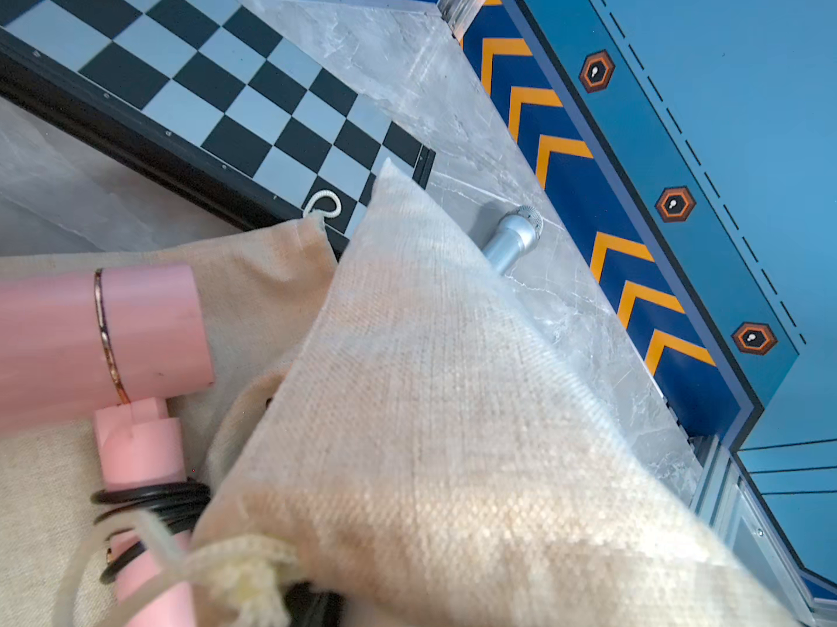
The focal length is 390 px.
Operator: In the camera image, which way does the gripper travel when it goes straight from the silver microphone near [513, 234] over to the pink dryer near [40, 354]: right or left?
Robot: left
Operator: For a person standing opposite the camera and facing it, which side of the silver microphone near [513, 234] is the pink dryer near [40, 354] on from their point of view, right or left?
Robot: right
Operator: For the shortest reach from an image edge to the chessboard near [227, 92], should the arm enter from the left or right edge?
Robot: left
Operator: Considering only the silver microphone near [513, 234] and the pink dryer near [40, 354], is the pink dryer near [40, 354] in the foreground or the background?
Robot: the foreground
